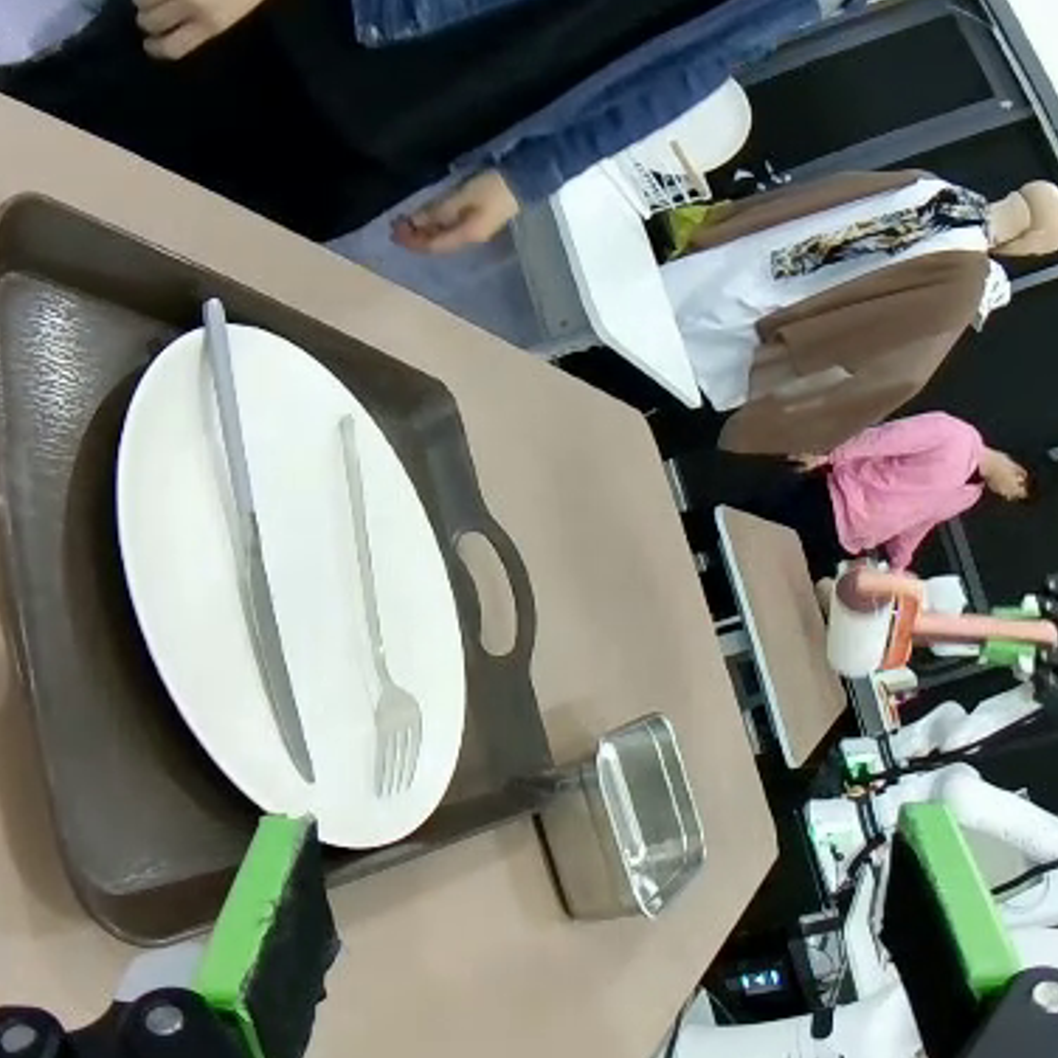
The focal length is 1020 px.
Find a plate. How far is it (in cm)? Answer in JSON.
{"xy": [175, 505], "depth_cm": 39.7}
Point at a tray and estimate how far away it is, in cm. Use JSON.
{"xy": [80, 296], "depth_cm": 39.0}
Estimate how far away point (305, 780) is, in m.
0.42
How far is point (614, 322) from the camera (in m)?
1.37
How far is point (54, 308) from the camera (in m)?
0.38
